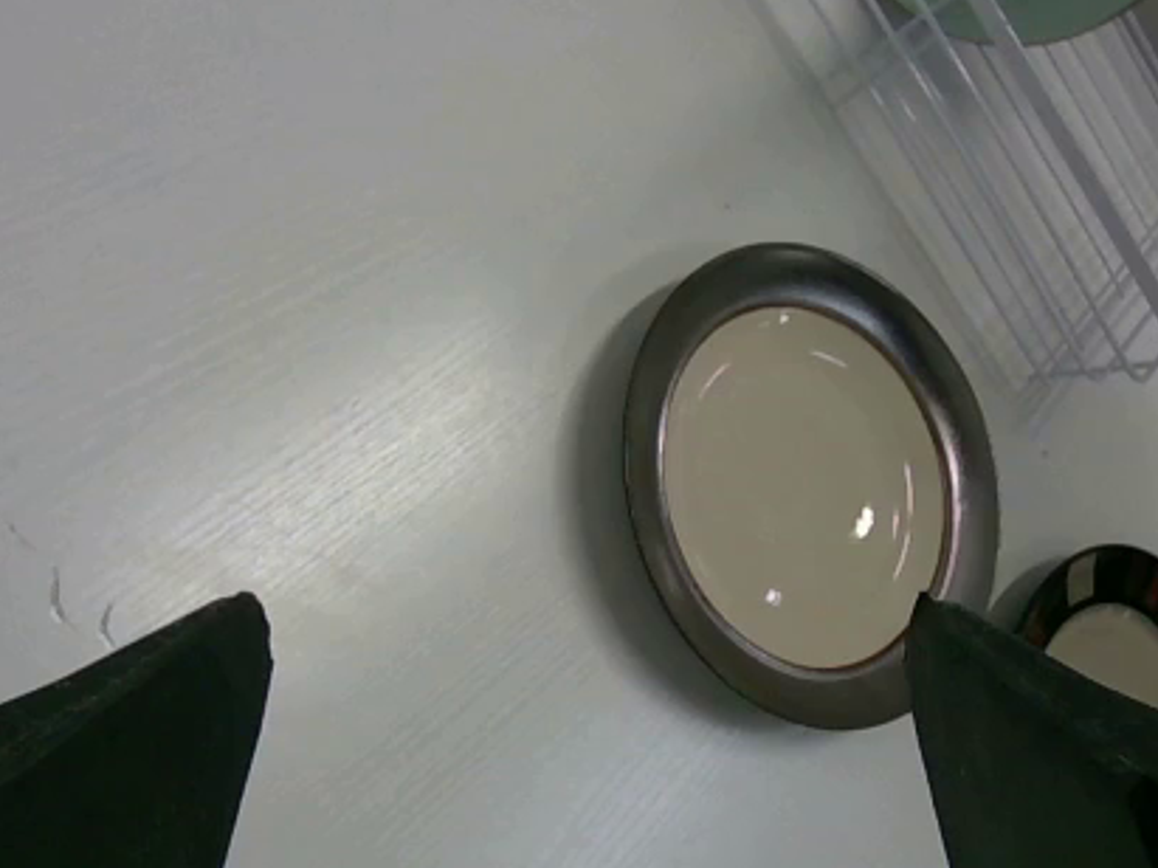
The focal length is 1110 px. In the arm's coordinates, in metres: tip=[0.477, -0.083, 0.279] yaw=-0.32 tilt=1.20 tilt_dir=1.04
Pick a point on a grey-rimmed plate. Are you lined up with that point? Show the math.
Grey-rimmed plate: at (821, 288)
Spot straight below the gripper: (236, 731)
Gap right in the image ≈ 0.244 m
Gap up in the image ≈ 0.209 m
Image right, in the arm's axes = (cos(yaw), sin(yaw)) = (cos(-0.32), sin(-0.32)) = (0.949, -0.315)
Image up, in the arm's axes = (-sin(yaw), cos(yaw)) = (0.315, 0.949)
Move = gap right × image right + gap up × image up = 0.244 × (0.949, -0.315) + 0.209 × (0.315, 0.949) = (0.297, 0.121) m
New position = tip + move = (0.477, -0.083) + (0.297, 0.121) = (0.774, 0.038) m
Length of the move = √(0.297² + 0.121²) = 0.321 m
Lined up (within 0.02 m)? 0.321 ≥ 0.02, so no
